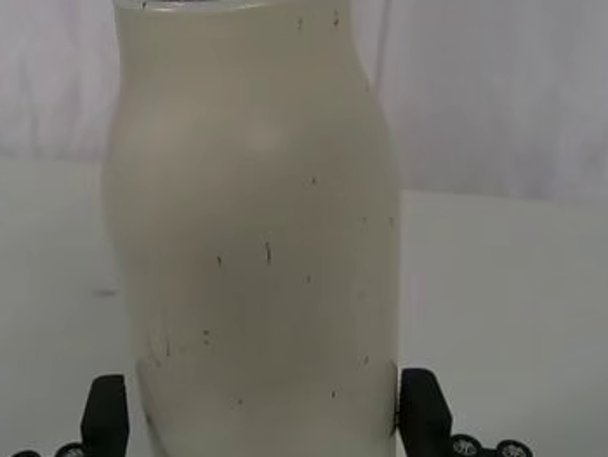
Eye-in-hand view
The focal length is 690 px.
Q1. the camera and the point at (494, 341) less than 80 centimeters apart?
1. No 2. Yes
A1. 2.

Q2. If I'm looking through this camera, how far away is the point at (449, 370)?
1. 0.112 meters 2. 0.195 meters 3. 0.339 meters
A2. 3.

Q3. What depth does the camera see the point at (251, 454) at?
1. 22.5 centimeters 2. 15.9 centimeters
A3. 2.

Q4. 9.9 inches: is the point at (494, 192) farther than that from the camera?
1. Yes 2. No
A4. 1.

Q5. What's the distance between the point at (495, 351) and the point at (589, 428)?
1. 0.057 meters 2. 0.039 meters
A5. 1.

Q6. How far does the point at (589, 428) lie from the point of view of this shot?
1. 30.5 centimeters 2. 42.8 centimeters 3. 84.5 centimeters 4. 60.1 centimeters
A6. 1.

